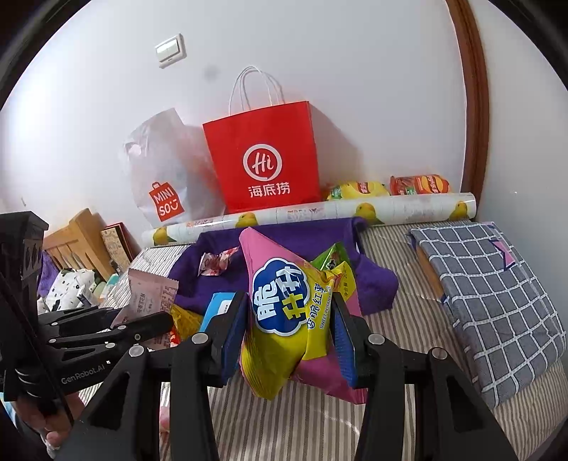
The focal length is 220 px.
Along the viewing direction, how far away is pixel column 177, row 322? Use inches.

roughly 10.5 inches

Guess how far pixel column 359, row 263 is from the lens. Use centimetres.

roughly 32.3 centimetres

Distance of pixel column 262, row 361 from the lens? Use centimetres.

roughly 9.4 centimetres

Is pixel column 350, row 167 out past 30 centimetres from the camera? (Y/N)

Y

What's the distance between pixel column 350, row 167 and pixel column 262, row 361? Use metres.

roughly 0.539 metres

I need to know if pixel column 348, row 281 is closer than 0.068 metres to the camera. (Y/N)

N

